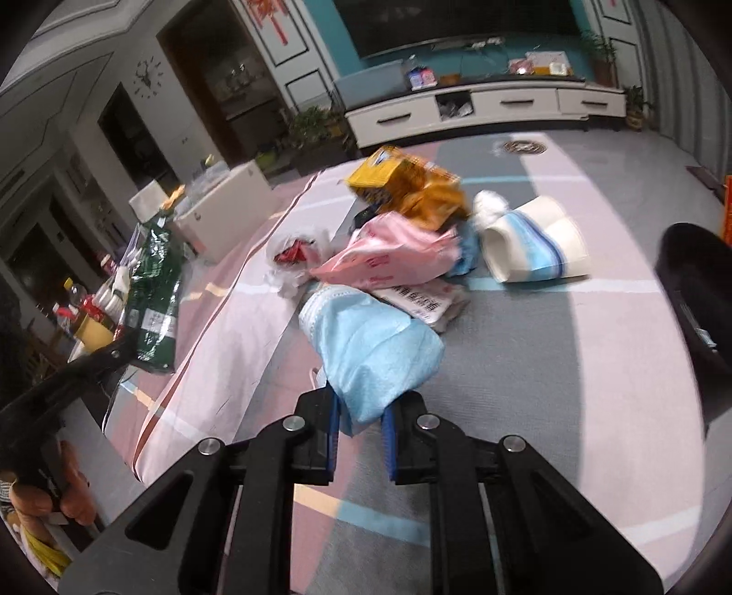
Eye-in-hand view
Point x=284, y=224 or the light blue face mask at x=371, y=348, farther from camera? Point x=284, y=224 is farther.
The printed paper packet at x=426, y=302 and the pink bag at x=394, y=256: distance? Roughly 5.3 cm.
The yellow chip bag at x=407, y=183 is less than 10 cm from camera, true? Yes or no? No.
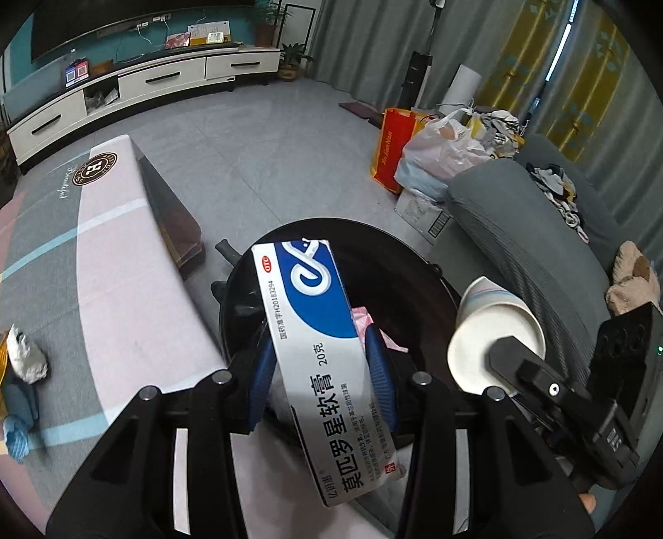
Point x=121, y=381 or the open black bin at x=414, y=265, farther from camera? The open black bin at x=414, y=265 is farther.
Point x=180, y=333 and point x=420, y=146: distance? Roughly 87.6 cm.
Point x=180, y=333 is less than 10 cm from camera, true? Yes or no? No.
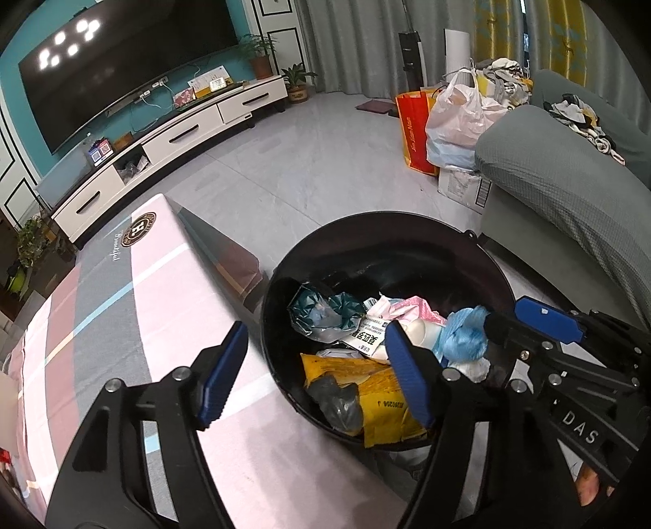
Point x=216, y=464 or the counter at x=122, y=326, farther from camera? The counter at x=122, y=326 is farther.
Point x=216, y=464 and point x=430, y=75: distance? Roughly 201.0 cm.
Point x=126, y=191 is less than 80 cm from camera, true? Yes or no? No.
